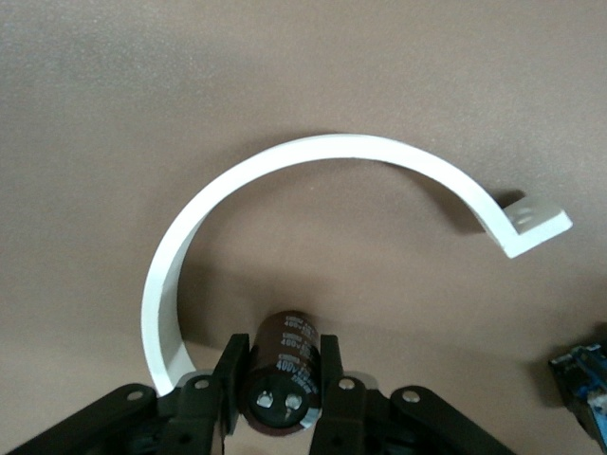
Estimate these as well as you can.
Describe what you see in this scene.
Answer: A black gripper reaches in from the bottom with a dark, printed cylinder between its fingers. Beyond it, a curved white piece with a bent end lies on a plain brownish surface. Part of a dark and blue object shows at the right edge.
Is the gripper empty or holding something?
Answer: It appears to be holding a dark cylindrical part between its black fingers.
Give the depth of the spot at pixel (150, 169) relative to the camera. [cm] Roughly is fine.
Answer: 15cm
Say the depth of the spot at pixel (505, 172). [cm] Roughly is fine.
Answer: 15cm
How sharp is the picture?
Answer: It is a little soft and grainy, but the main shapes are easy to make out.
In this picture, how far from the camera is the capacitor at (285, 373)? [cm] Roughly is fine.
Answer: 13cm
